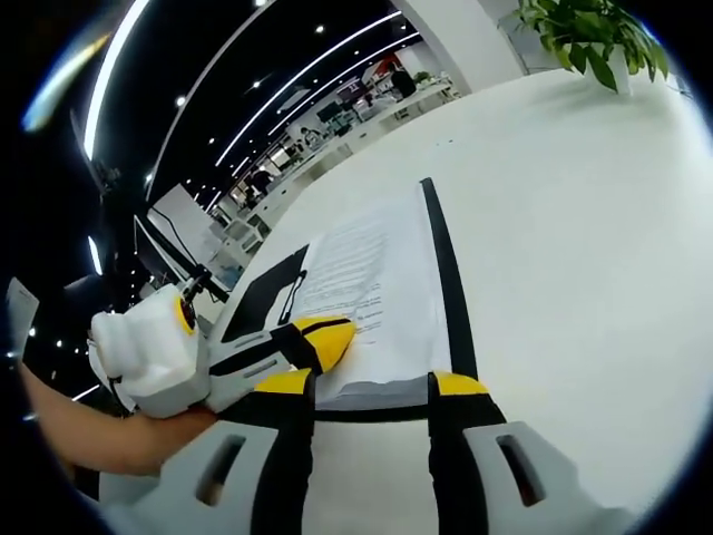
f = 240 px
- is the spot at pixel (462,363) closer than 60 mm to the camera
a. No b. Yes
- a. No
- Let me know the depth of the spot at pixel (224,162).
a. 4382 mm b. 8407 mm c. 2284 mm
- a. 4382 mm
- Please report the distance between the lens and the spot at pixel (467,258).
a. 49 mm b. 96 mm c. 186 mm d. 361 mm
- c. 186 mm
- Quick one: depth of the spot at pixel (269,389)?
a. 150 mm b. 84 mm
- b. 84 mm
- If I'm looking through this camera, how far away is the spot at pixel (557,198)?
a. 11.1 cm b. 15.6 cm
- b. 15.6 cm
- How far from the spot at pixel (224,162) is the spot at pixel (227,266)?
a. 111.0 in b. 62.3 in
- a. 111.0 in
